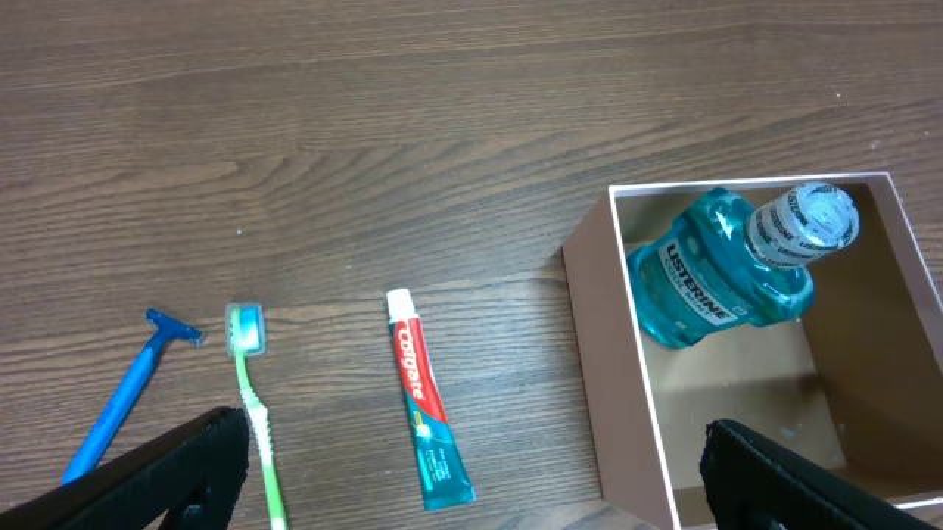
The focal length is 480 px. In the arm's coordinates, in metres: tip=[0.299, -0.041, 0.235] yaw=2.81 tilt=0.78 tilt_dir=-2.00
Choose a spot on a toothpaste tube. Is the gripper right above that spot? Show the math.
Toothpaste tube: pixel (447, 486)
Going straight down, the gripper lands at: (438, 428)
Offset right in the image ≈ 0.007 m
Offset up in the image ≈ -0.035 m
Image right, in the arm's axes = (cos(yaw), sin(yaw)) = (cos(2.81), sin(2.81)) = (-0.946, 0.326)
Image up, in the arm's axes = (-sin(yaw), cos(yaw)) = (-0.326, -0.946)
Move = offset right · image right + offset up · image up = 0.007 · (-0.946, 0.326) + (-0.035) · (-0.326, -0.946) = (0.005, 0.035) m
Target = tip + move = (0.299, -0.041) + (0.005, 0.035) = (0.304, -0.006) m
Length of the move = √(0.005² + 0.035²) = 0.035 m
Lined up (within 0.02 m)? 0.035 ≥ 0.02, so no
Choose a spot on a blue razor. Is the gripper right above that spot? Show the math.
Blue razor: pixel (171, 329)
Going straight down, the gripper lands at: (438, 428)
Offset right in the image ≈ -0.181 m
Offset up in the image ≈ 0.061 m
Image right, in the arm's axes = (cos(yaw), sin(yaw)) = (cos(2.81), sin(2.81)) = (-0.946, 0.326)
Image up, in the arm's axes = (-sin(yaw), cos(yaw)) = (-0.326, -0.946)
Move = offset right · image right + offset up · image up = -0.181 · (-0.946, 0.326) + 0.061 · (-0.326, -0.946) = (0.151, -0.117) m
Target = tip + move = (0.299, -0.041) + (0.151, -0.117) = (0.450, -0.158) m
Length of the move = √(0.151² + (-0.117)²) = 0.191 m
Lined up (within 0.02 m)? 0.191 ≥ 0.02, so no
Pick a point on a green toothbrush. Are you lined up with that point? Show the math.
Green toothbrush: pixel (243, 314)
Going straight down, the gripper lands at: (438, 428)
Offset right in the image ≈ -0.134 m
Offset up in the image ≈ 0.072 m
Image right, in the arm's axes = (cos(yaw), sin(yaw)) = (cos(2.81), sin(2.81)) = (-0.946, 0.326)
Image up, in the arm's axes = (-sin(yaw), cos(yaw)) = (-0.326, -0.946)
Move = offset right · image right + offset up · image up = -0.134 · (-0.946, 0.326) + 0.072 · (-0.326, -0.946) = (0.103, -0.112) m
Target = tip + move = (0.299, -0.041) + (0.103, -0.112) = (0.402, -0.153) m
Length of the move = √(0.103² + (-0.112)²) = 0.152 m
Lined up (within 0.02 m)? 0.152 ≥ 0.02, so no
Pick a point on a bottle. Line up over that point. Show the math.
Bottle: pixel (718, 277)
Going straight down, the gripper lands at: (438, 428)
Offset right in the image ≈ 0.140 m
Offset up in the image ≈ 0.076 m
Image right, in the arm's axes = (cos(yaw), sin(yaw)) = (cos(2.81), sin(2.81)) = (-0.946, 0.326)
Image up, in the arm's axes = (-sin(yaw), cos(yaw)) = (-0.326, -0.946)
Move = offset right · image right + offset up · image up = 0.140 · (-0.946, 0.326) + 0.076 · (-0.326, -0.946) = (-0.157, -0.026) m
Target = tip + move = (0.299, -0.041) + (-0.157, -0.026) = (0.142, -0.067) m
Length of the move = √((-0.157)² + (-0.026)²) = 0.159 m
Lined up to begin with (within 0.02 m)? 0.159 ≥ 0.02, so no
